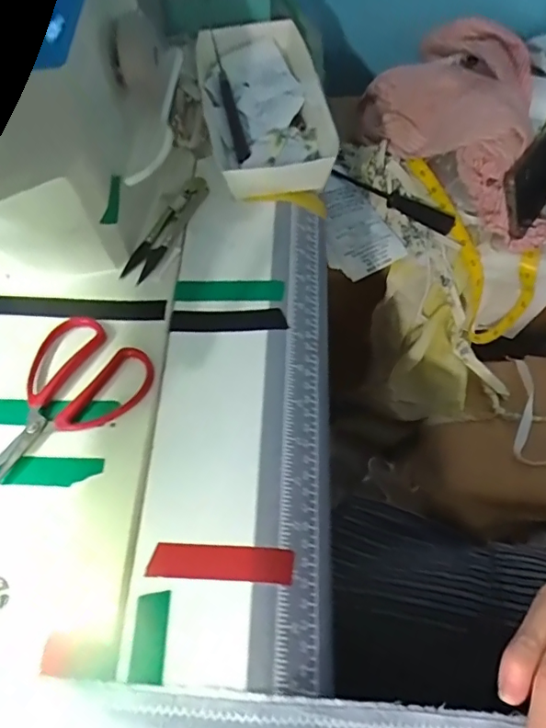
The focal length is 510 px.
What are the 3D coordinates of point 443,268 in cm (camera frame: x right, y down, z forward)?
(19.2, -10.7, 57.8)

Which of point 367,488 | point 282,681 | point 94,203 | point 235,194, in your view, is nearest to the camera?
point 282,681

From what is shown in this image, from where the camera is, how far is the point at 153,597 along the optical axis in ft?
0.861

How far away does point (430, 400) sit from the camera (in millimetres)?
651

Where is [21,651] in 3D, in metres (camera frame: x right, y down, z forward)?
(-0.124, 0.141, 0.252)

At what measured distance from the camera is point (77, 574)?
0.271m

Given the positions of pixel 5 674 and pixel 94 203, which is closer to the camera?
pixel 5 674

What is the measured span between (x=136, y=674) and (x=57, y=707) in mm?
37

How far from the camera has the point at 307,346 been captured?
34.6 centimetres

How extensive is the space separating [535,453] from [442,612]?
11.61 inches

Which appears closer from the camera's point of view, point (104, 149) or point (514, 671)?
point (514, 671)

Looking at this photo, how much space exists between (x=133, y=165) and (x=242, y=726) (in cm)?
31.0

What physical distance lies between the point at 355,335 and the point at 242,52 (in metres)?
0.357

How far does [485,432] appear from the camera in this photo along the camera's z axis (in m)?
0.609

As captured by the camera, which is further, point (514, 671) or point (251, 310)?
point (251, 310)

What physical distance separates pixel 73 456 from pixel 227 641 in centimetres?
14.7

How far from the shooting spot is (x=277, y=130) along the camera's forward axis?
424 mm

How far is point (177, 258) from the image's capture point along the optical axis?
37.1 cm

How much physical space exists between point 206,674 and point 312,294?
25.4 centimetres

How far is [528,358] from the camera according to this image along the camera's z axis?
699mm

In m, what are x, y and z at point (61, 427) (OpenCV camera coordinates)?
(-0.127, 0.038, 0.308)

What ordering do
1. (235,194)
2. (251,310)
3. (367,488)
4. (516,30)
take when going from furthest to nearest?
(367,488), (516,30), (235,194), (251,310)

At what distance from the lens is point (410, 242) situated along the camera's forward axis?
0.593m
